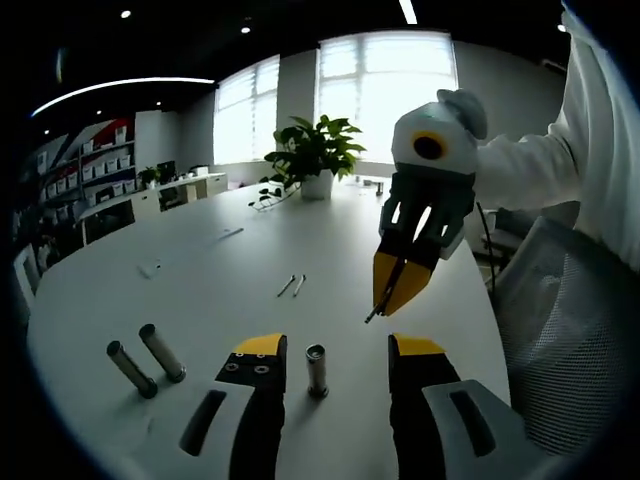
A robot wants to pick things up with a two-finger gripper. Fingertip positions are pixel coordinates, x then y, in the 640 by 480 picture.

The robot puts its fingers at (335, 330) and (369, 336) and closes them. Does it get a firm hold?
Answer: No

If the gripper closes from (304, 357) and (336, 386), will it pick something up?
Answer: Yes

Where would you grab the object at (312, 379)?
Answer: [[293, 373], [339, 372]]

